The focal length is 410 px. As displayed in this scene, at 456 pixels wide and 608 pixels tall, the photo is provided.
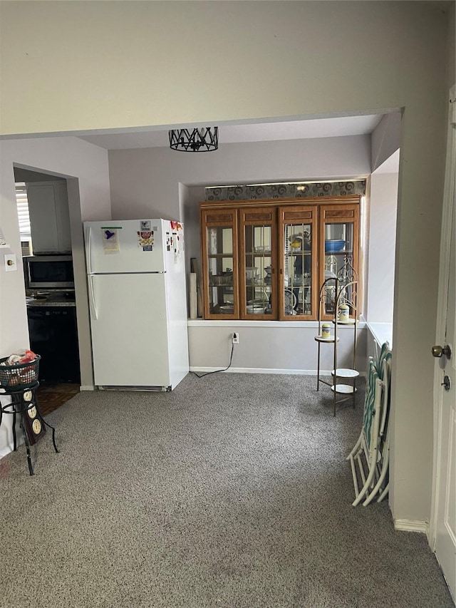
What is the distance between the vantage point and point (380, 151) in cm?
352

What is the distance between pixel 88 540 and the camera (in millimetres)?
2051

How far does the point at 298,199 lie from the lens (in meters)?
4.21

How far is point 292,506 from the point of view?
227 centimetres

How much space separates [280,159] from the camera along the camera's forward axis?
4.16 metres

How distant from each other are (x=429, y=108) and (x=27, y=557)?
2.76m

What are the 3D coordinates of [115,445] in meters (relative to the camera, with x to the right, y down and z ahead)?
(-0.83, 1.04, 3.02)

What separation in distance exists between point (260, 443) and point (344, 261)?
2241mm

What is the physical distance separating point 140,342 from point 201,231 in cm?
137

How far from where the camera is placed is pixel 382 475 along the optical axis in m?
2.24

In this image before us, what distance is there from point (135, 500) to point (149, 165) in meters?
3.28

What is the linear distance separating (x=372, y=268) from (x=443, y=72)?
257 cm

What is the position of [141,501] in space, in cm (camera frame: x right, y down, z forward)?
(-50, 113, 235)

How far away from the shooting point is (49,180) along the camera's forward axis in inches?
164

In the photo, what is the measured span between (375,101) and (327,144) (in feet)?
7.87

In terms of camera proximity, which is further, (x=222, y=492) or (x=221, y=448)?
(x=221, y=448)

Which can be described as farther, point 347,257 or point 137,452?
point 347,257

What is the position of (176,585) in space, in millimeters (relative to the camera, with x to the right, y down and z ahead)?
(-223, 1215, 1770)

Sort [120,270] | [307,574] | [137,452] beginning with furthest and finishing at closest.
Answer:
[120,270], [137,452], [307,574]

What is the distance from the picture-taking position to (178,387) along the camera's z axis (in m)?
4.17

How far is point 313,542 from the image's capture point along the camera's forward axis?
78.7 inches

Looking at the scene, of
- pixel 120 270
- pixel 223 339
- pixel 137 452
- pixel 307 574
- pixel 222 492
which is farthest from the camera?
pixel 223 339

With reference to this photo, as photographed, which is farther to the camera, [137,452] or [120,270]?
[120,270]
